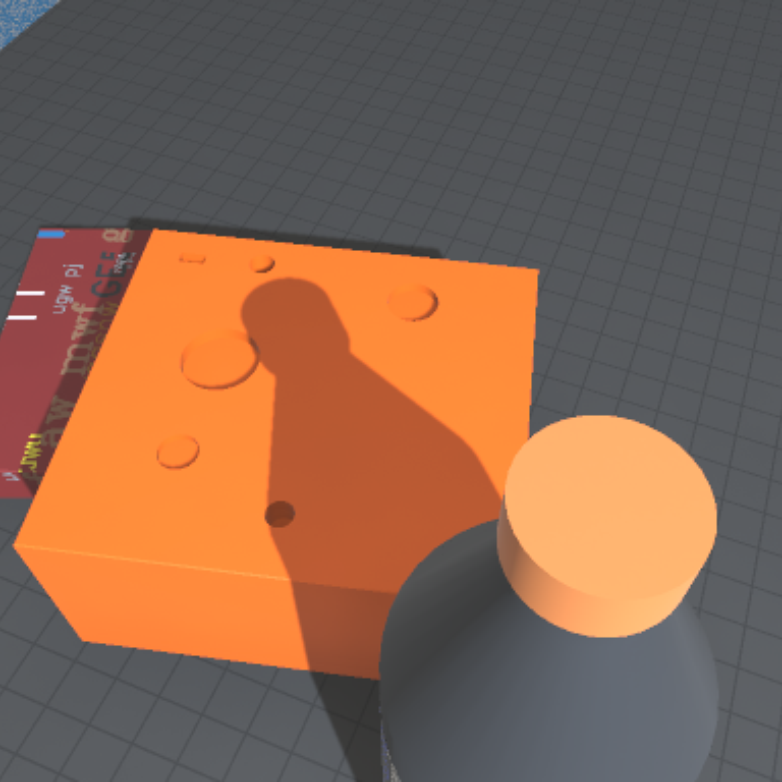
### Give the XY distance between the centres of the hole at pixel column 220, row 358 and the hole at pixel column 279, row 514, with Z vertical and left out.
Roughly 67 mm

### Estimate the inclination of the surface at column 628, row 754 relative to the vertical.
Roughly 26°

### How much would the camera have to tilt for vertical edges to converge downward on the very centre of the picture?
Roughly 37°

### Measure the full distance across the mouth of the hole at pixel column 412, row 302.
Roughly 19 mm

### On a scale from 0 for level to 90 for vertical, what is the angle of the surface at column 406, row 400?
Roughly 0°

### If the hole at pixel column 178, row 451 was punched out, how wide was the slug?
Roughly 14 mm

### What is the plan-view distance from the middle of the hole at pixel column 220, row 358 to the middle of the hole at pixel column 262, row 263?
Roughly 48 mm

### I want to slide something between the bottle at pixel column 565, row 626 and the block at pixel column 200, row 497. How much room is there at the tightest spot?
Roughly 9 mm

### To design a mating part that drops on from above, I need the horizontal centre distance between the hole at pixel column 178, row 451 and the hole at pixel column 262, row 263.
Roughly 88 mm

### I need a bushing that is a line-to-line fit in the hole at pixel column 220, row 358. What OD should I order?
Roughly 28 mm

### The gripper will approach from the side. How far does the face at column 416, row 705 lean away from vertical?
Roughly 26°

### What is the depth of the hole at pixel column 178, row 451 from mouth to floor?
Roughly 3 mm

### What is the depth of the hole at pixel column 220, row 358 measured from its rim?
Roughly 5 mm

